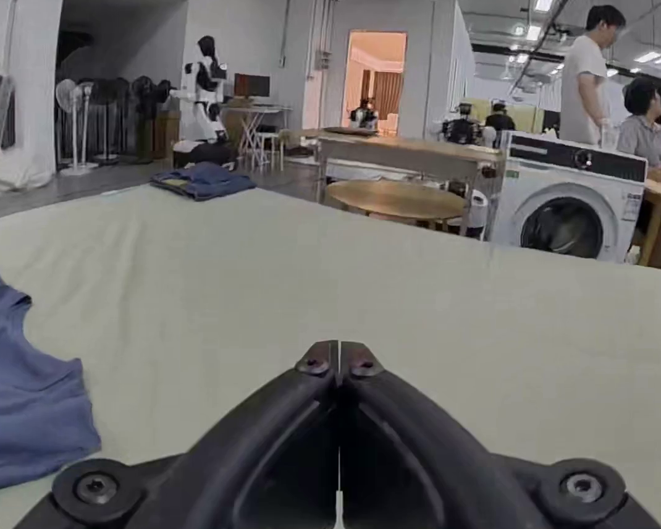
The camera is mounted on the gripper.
farther from viewpoint the spot at [134, 177] vs the spot at [427, 274] = the spot at [134, 177]
farther from viewpoint the spot at [55, 224] vs the spot at [485, 133] = the spot at [485, 133]
farther from viewpoint the spot at [335, 10] vs the spot at [189, 91] = the spot at [335, 10]
depth of the spot at [569, 20] = 5.78 m
spatial distance the spot at [485, 133] to the spot at [55, 224] = 2.68 m
